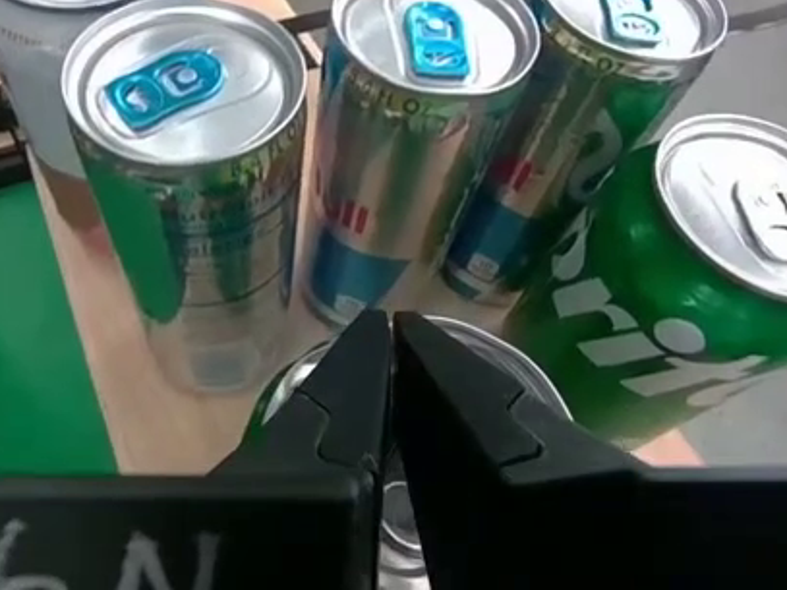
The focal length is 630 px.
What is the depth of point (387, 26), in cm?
15.1
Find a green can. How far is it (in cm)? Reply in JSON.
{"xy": [712, 267], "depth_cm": 13.7}
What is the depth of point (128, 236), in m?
0.15
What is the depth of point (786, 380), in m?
1.34
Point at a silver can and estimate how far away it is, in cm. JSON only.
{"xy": [182, 80], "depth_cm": 13.3}
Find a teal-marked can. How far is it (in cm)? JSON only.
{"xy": [629, 10], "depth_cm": 16.3}
